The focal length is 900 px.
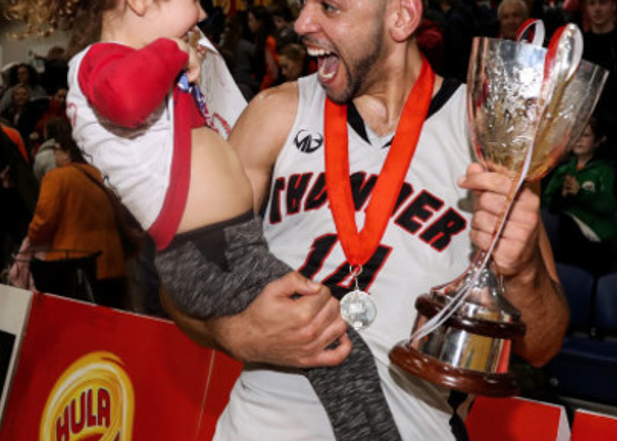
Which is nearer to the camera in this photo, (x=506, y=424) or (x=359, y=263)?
(x=359, y=263)

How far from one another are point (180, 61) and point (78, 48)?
38cm

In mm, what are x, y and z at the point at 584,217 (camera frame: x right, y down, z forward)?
(1674, -19, 5418)

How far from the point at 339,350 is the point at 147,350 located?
196 centimetres

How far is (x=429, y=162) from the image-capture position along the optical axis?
1.60 m

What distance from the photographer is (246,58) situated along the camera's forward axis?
938 centimetres

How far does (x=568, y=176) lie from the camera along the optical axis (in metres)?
5.30

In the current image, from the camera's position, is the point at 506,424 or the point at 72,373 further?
the point at 72,373

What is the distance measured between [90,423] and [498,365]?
95.6 inches

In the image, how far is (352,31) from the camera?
1.64 m

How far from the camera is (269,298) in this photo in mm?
1423

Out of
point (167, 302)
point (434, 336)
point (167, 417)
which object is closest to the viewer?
point (434, 336)

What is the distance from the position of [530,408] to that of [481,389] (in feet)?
3.30

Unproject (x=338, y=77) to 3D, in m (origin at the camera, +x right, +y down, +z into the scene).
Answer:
(0.05, -0.26, 1.65)

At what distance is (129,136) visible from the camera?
4.82 ft

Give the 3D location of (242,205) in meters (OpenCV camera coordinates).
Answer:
(-0.11, -0.03, 1.51)

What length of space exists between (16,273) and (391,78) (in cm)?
478

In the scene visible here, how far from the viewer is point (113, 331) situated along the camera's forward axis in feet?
11.3

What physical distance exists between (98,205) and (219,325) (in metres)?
4.22

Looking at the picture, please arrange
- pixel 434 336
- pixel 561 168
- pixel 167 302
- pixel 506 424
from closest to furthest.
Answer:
1. pixel 434 336
2. pixel 167 302
3. pixel 506 424
4. pixel 561 168

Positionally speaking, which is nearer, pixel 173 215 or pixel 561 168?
pixel 173 215

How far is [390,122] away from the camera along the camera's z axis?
1.69 metres

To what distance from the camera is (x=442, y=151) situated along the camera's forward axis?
1.61 meters
